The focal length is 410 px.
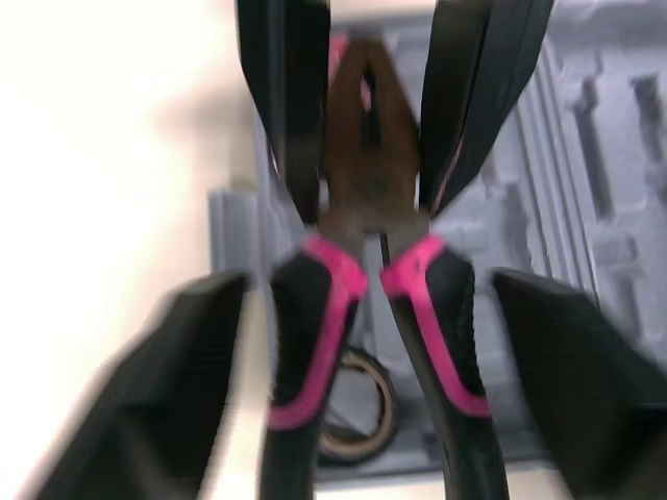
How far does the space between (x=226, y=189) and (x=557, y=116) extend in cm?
15.2

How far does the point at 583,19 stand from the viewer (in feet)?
0.614

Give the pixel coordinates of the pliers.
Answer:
(364, 186)

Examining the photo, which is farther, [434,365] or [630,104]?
[630,104]

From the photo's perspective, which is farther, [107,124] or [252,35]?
[107,124]

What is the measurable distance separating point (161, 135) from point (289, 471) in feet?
0.568

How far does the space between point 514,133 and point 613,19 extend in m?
0.074

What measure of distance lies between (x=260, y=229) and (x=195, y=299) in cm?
9.6

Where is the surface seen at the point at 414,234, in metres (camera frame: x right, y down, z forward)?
(0.019, -0.003, 0.096)

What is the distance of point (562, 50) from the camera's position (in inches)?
7.51

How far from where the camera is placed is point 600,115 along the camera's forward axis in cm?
18.1

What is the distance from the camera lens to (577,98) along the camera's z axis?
18.5cm

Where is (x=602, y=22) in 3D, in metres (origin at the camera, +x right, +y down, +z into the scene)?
(0.125, -0.105, 0.189)

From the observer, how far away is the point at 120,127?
0.667 feet

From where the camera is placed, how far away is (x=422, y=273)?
91 mm

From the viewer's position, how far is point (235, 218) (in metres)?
0.167

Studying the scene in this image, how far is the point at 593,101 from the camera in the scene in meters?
0.183

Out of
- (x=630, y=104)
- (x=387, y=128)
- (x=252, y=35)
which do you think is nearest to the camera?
(x=252, y=35)

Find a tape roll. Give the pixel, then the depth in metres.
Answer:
[353,410], 0.168 metres
